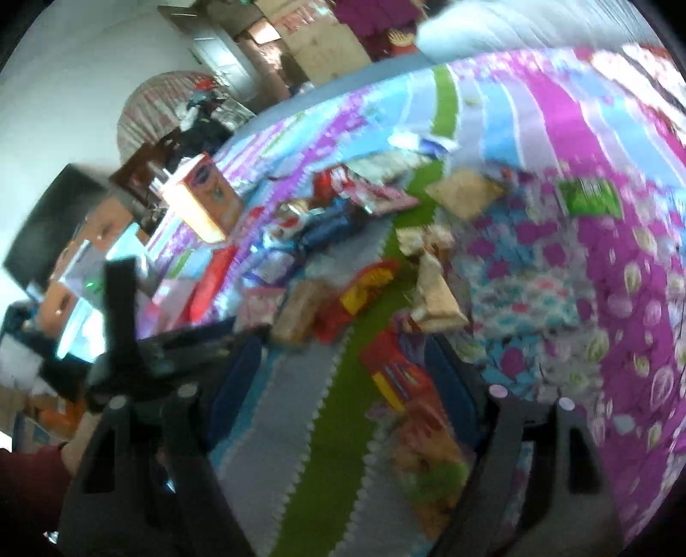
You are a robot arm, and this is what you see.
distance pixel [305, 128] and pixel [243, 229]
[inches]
15.1 in
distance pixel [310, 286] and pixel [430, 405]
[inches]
5.7 in
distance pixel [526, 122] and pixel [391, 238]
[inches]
10.3 in
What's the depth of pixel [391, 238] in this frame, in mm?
244 mm
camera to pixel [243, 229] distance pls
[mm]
381 mm
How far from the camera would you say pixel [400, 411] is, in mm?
133 mm
